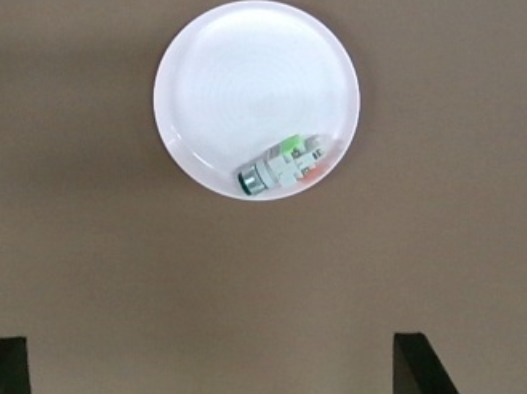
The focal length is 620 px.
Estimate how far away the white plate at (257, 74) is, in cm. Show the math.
Real size ≈ 18.4 cm
Edge pixels: (154, 100), (359, 100)
Size in the image = 359 − 154 = 205 px
Distance from the camera = focal length × real size / size in the image = 620 × 18.4 / 205 = 55.6 cm
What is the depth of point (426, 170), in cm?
58.0
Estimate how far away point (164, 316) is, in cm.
63.9
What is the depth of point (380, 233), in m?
0.60
